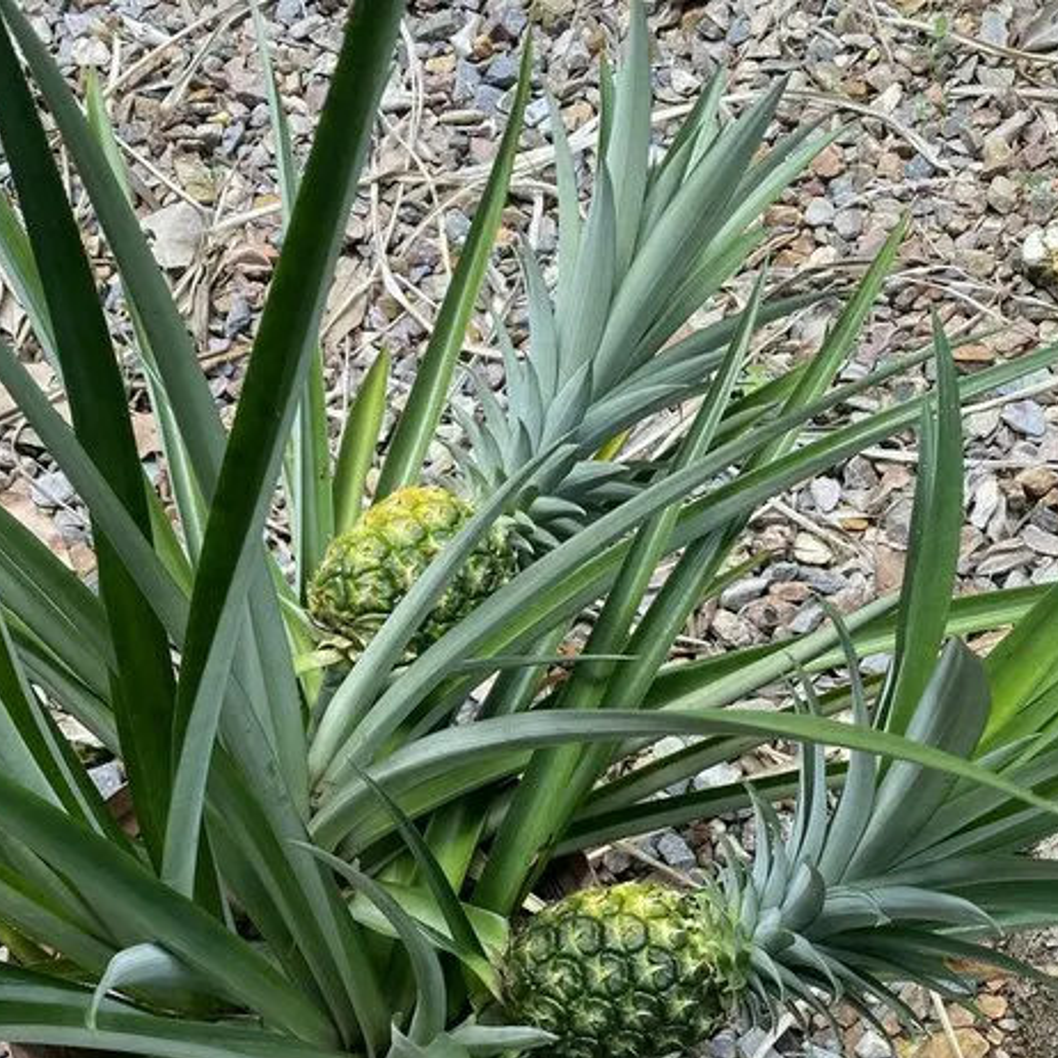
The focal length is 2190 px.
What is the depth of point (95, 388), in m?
1.104
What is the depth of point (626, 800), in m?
1.416
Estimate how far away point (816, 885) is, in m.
1.235
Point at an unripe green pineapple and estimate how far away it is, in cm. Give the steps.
Position in the image: (624, 974)
Opposite edges: (507, 992), (731, 958)
Span in pixels = sqrt((731 - 507)^2 + (992 - 958)^2) = 227 px
Physical span: about 13.0 cm
Distance from the camera = focal length * physical span / span in pixels = 2190 * 13.0 / 227 = 125.4 cm
